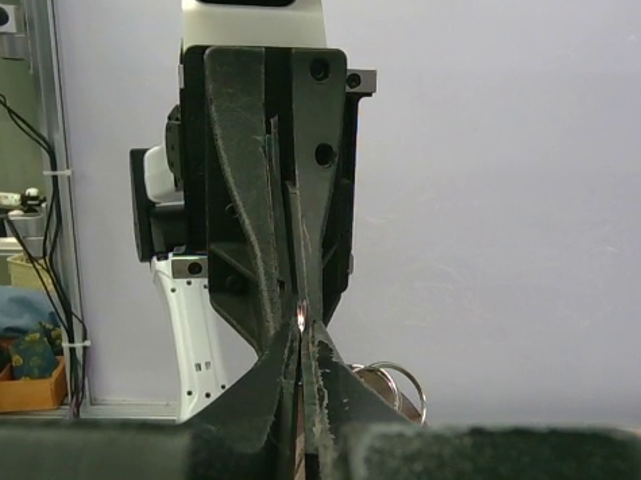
<question>What's the range from the camera to pixel [504, 391] in centimeters? A rough figure will do.</question>
<answer>About 87 cm.</answer>
<question>distance from camera to pixel [618, 283] in centimeters? A rough figure will do.</question>
<answer>About 84 cm.</answer>
<question>Ranking pixel [224, 204] and pixel [4, 140] by distance from the camera, which comes out farther?</question>
<answer>Pixel [4, 140].</answer>
<question>closer to camera: pixel [379, 26] or pixel [340, 363]?</question>
<answer>Pixel [340, 363].</answer>
<question>How far is pixel [340, 363] from pixel [4, 140] in centimeters? A rough figure will do.</question>
<answer>About 258 cm.</answer>
<question>In this picture, how far from the camera is pixel [409, 335] in centimeters? A rough figure will do.</question>
<answer>About 84 cm.</answer>
<question>What is the distance between pixel [409, 335] and pixel [379, 26], measured point to point in centimeters? A rough figure will do.</question>
<answer>About 46 cm.</answer>
